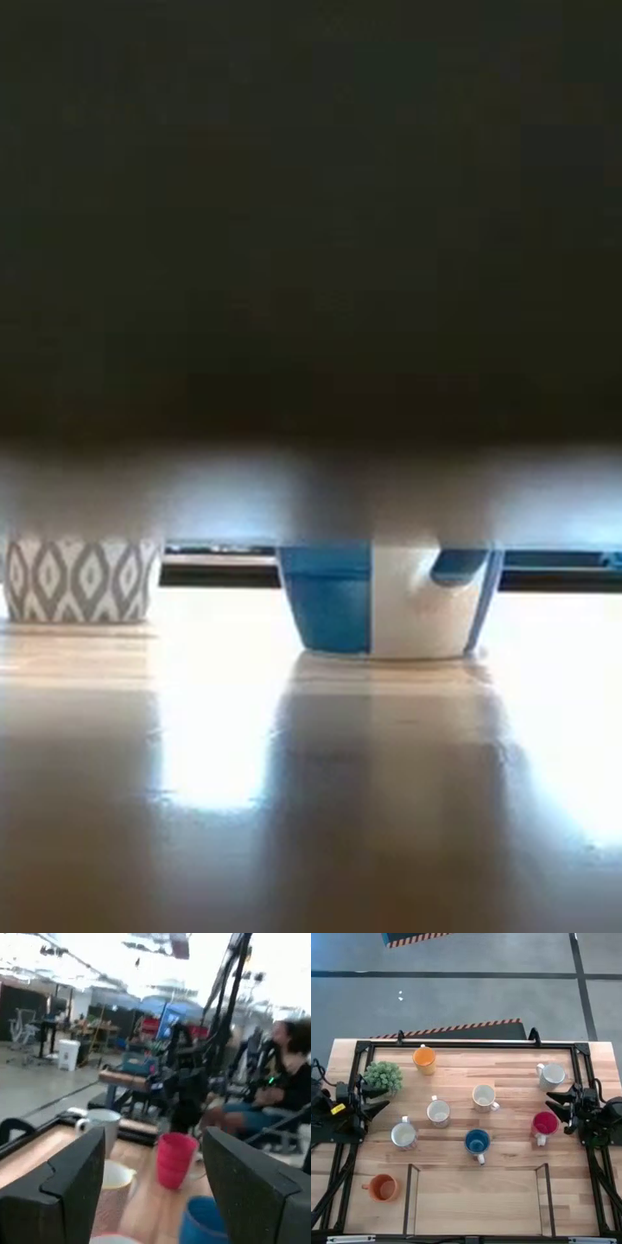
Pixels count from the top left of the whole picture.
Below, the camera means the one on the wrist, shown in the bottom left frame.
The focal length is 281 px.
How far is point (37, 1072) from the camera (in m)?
5.293
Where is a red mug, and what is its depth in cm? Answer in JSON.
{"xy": [175, 1159], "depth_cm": 58.5}
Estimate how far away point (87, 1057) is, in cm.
596.4
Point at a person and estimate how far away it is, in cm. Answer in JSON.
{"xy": [289, 1083], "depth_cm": 188.4}
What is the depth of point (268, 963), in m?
4.463
